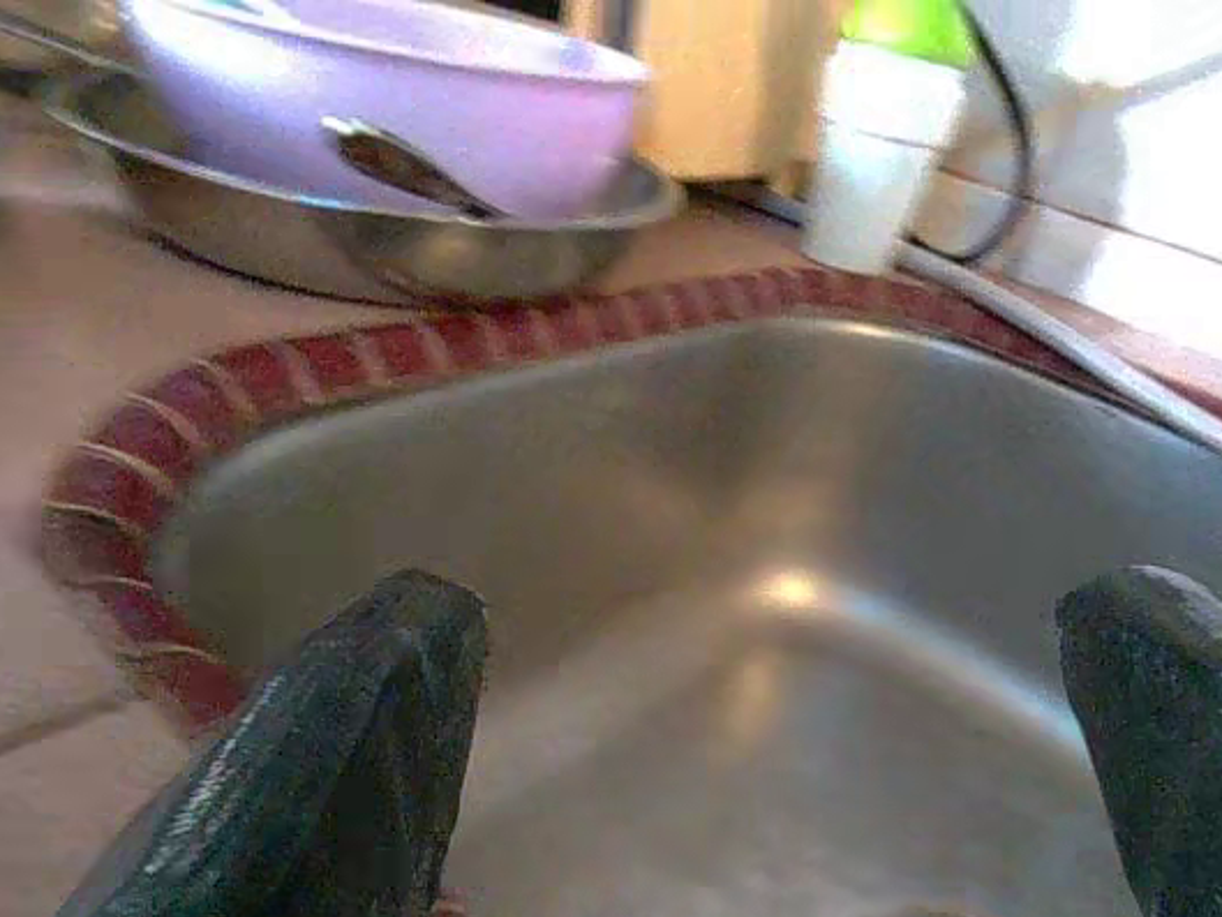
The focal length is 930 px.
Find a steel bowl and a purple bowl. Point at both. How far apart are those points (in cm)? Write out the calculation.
Steel bowl: at (315, 243), depth ≈ 22.8 cm
Purple bowl: at (518, 105), depth ≈ 23.2 cm
Difference in the image plane ≈ 6.1 cm
Depth difference = 23.2 - 22.8 = 0.4 cm
Straight-line distance = sqrt(difference in the image plane^2 + depth difference^2) = sqrt(6.1^2 + 0.4^2) = 6.1 cm
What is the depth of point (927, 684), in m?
0.392
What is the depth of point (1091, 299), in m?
0.416
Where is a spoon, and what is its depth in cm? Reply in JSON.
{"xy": [375, 151], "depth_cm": 17.8}
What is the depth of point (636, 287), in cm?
31.0
